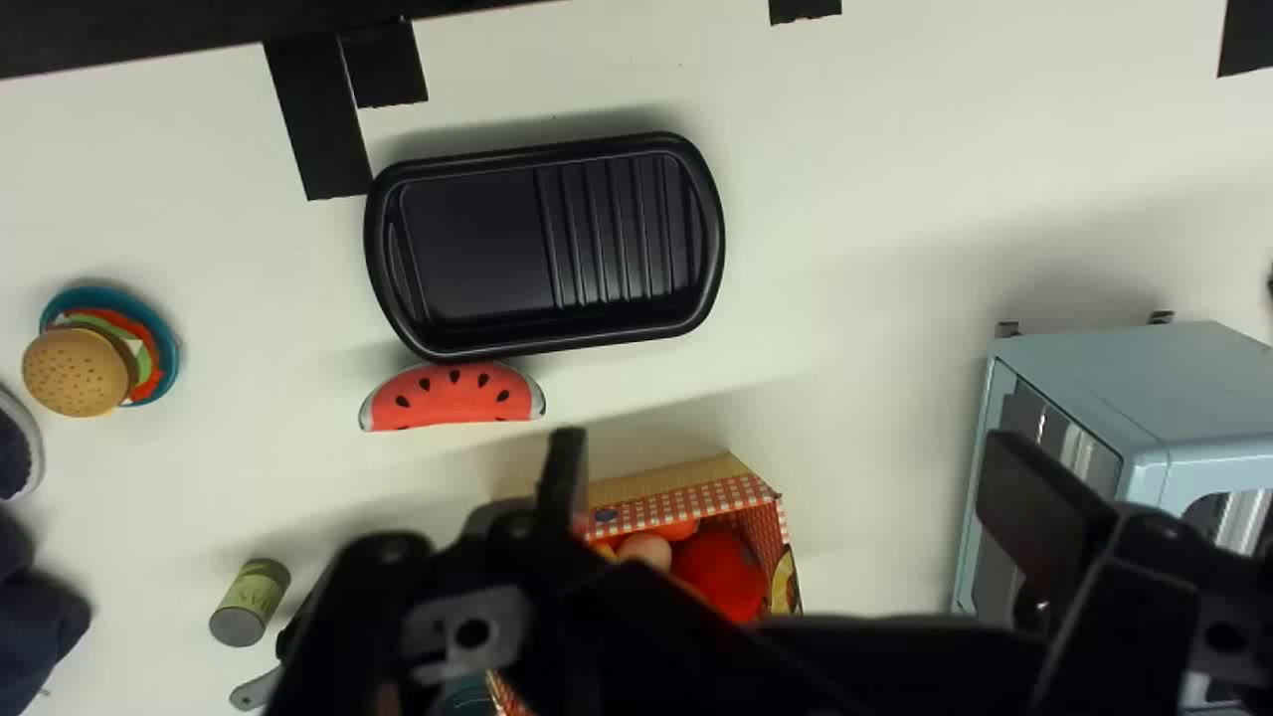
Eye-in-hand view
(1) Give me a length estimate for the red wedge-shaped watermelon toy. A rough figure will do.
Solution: about 0.13 m
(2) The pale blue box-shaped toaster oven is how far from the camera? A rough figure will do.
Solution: about 0.51 m
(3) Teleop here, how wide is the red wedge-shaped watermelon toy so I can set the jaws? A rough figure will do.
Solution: about 0.04 m
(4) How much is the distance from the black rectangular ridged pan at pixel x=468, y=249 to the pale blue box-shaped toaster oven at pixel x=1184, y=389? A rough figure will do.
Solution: about 0.52 m
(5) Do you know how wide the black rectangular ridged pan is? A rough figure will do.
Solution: about 0.15 m
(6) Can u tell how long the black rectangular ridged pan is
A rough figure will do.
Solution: about 0.26 m
